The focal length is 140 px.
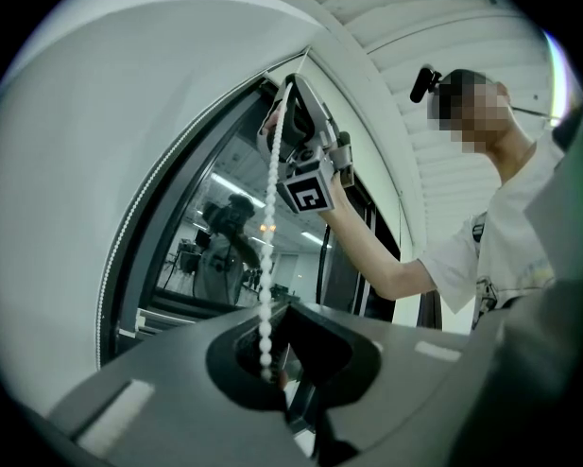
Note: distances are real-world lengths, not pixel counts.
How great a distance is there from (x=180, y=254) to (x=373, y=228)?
2.662ft

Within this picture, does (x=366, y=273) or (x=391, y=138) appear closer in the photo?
(x=366, y=273)

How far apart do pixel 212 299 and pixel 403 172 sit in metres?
1.736

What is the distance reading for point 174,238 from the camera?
214 millimetres

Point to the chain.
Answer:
[269, 231]

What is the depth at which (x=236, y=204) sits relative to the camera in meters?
0.308

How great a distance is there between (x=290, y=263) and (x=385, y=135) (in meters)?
1.237

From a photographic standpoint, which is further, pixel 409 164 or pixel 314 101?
pixel 409 164

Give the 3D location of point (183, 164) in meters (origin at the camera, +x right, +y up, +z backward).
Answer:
(-0.195, 0.126, -0.206)

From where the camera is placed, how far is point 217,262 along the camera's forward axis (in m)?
0.271

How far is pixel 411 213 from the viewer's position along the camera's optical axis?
1.634 metres

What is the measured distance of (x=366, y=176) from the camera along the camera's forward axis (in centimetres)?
68.3

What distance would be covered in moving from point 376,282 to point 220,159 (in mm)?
440

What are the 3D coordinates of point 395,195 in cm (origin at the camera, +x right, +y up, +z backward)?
(109.2, 40.3, -128.3)

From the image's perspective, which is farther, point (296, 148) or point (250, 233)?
point (250, 233)

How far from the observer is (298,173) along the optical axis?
16.9cm

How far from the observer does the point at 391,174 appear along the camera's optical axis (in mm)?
1161

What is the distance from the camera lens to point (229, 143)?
0.292m
